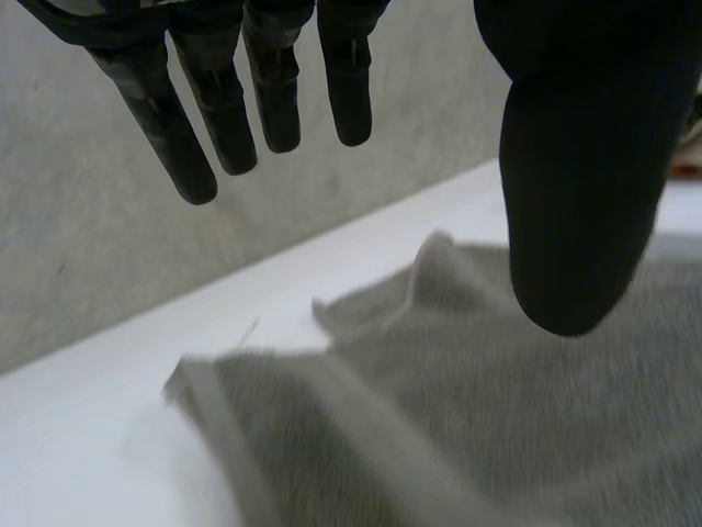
how much deeper in the frame is the surface at [146, 238] than the surface at [1, 397]
Give it in cm. Leave out the unit. 10.5
If you stretched a string from the towel at [461, 384] straight to the surface at [381, 197], how long would it be, in cm? Leave out the unit. 54.8
Work out how far the towel at [461, 384] is from the camera's viewpoint. Give it in cm. Leave out the unit. 29.4
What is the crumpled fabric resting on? The crumpled fabric is resting on a smooth white surface.
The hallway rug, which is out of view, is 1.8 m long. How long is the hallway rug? The hallway rug is 1.8 m long.
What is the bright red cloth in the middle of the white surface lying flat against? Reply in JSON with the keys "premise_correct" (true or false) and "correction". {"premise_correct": false, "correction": "The cloth is grey, not bright red, and it is crumpled rather than flat."}
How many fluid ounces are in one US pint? 16 fluid ounces
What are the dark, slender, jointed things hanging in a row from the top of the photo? Robotic gripper fingers
